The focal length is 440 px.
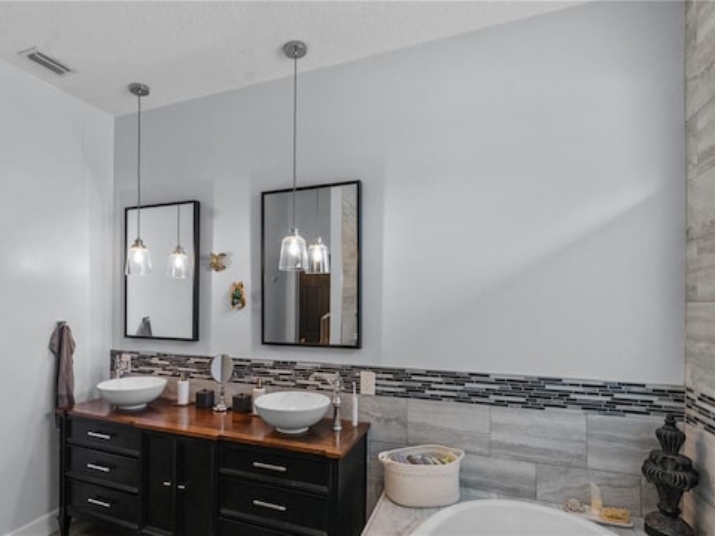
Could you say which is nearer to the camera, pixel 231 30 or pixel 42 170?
pixel 231 30

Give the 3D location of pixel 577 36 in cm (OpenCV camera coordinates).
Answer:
(106, -113, 227)

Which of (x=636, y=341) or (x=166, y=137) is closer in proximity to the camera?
(x=636, y=341)

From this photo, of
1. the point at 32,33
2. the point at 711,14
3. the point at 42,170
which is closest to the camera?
the point at 711,14

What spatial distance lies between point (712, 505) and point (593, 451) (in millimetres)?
437

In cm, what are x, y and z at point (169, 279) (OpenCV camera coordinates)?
(-133, 8, 301)

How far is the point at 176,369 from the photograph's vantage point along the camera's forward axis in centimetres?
297

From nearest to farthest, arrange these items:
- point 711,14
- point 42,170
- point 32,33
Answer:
point 711,14 < point 32,33 < point 42,170

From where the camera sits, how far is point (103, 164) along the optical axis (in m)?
3.17

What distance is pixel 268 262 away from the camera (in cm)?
277

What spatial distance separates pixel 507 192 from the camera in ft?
7.66

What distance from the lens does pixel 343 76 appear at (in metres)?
2.65

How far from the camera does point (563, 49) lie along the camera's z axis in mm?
2285

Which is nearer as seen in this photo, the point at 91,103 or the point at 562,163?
the point at 562,163

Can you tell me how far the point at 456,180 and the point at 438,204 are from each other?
0.50 feet

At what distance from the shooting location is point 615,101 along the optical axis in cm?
220

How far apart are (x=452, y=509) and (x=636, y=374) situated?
3.39 feet

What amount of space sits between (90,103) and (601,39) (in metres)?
3.19

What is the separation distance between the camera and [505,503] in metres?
2.04

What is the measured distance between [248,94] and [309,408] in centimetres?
201

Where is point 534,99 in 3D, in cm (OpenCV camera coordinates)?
(87, -85, 232)

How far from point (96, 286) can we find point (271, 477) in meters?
1.99

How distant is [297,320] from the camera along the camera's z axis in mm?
2676
